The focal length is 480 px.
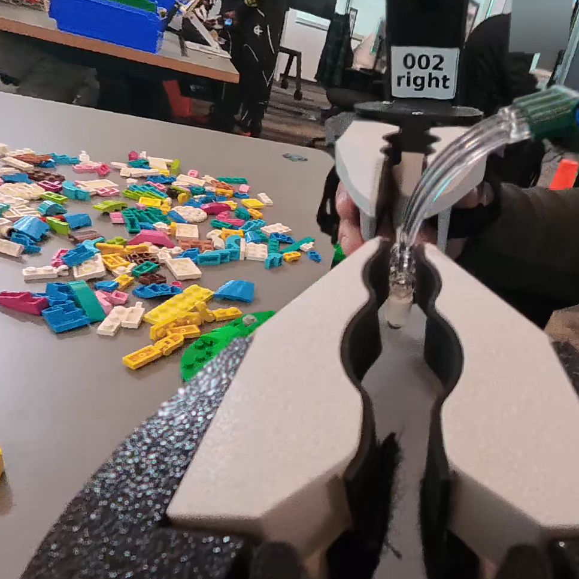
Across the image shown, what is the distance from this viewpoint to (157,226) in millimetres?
404

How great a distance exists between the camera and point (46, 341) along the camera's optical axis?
275 millimetres

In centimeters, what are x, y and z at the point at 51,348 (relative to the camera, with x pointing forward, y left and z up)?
(27.0, 11.0, -3.0)

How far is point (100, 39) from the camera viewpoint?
1651 mm

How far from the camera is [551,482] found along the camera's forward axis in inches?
2.41

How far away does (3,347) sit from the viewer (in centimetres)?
26.7

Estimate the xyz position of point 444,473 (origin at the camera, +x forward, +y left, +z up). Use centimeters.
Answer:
(6.7, -2.3, -2.7)

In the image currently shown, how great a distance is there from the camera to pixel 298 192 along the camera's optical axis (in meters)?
0.564

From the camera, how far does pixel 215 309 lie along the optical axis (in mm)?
311

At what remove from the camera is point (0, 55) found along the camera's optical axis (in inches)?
68.36

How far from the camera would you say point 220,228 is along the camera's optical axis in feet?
1.408
